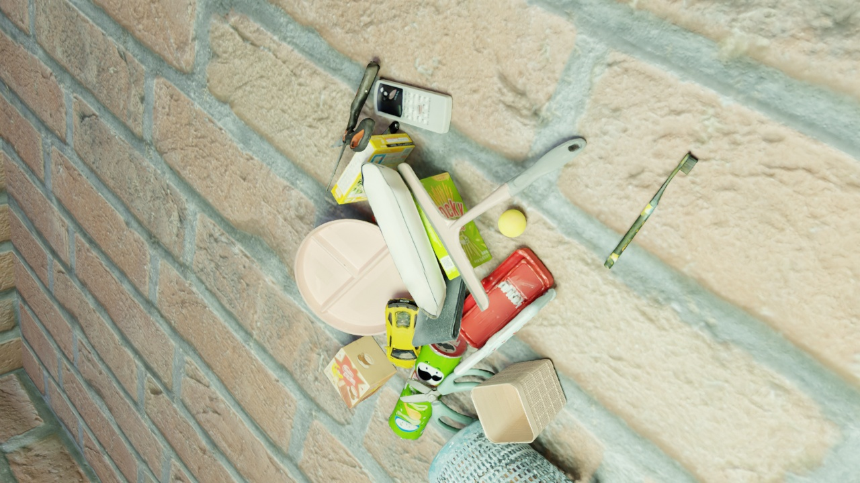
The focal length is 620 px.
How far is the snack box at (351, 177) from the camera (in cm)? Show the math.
Edge pixels: (404, 132), (336, 202)
Actual size across the line of sight ≈ 16.1 cm
Apparent size = sqrt((404 - 336)^2 + (202 - 132)^2) = 98 px
Distance from the camera = focal length * actual size / apparent size = 620 * 16.1 / 98 = 101.9 cm
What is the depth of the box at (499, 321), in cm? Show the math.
Edge pixels: (453, 371), (553, 279)
Actual size across the line of sight ≈ 20.4 cm
Apparent size = sqrt((553 - 453)^2 + (371 - 279)^2) = 136 px
Distance from the camera = focal length * actual size / apparent size = 620 * 20.4 / 136 = 93.0 cm
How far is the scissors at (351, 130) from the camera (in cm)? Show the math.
Edge pixels: (367, 64), (330, 187)
Actual size across the line of sight ≈ 20.9 cm
Apparent size = sqrt((367 - 330)^2 + (187 - 64)^2) = 128 px
Distance from the camera = focal length * actual size / apparent size = 620 * 20.9 / 128 = 101.2 cm
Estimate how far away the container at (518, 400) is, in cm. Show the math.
Edge pixels: (477, 417), (562, 386)
Actual size across the line of sight ≈ 13.4 cm
Apparent size = sqrt((562 - 477)^2 + (417 - 386)^2) = 90 px
Distance from the camera = focal length * actual size / apparent size = 620 * 13.4 / 90 = 92.3 cm
